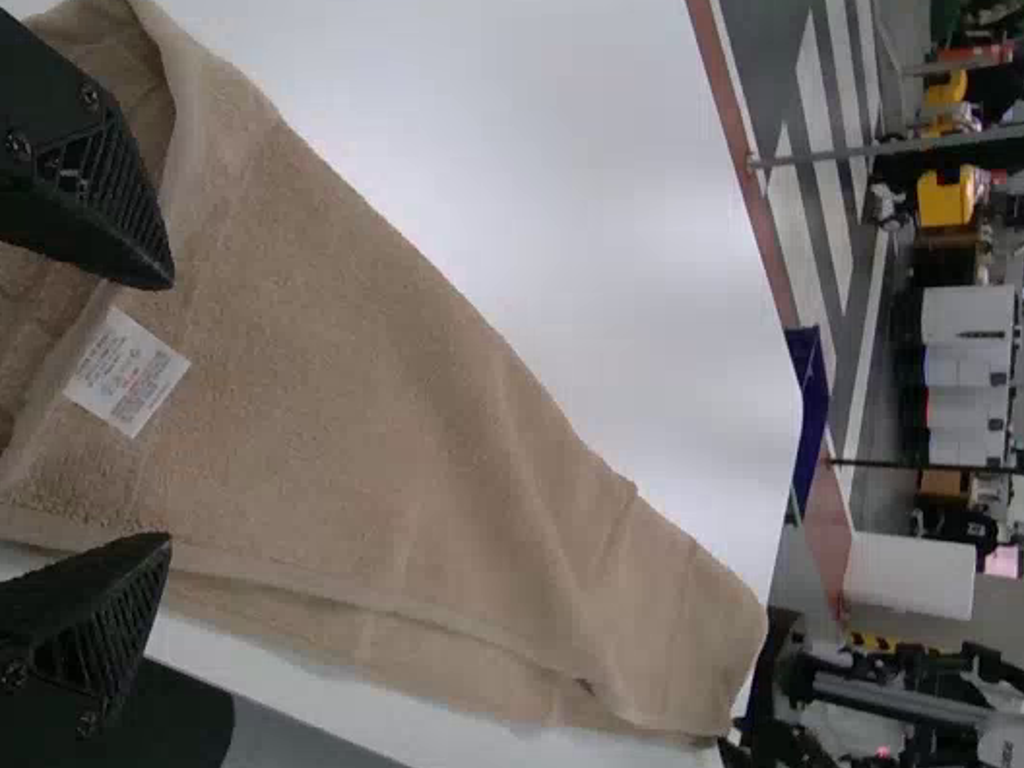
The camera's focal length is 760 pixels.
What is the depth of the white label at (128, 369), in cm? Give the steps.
True size ~ 3.1 cm
Edge pixels: (97, 416), (152, 334)
Apparent size = sqrt((152 - 97)**2 + (416 - 334)**2) = 99 px
Distance from the camera = focal length * true size / apparent size = 760 * 3.1 / 99 = 23.8 cm
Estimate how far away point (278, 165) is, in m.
0.28
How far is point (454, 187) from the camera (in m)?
0.38
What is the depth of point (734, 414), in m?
0.77
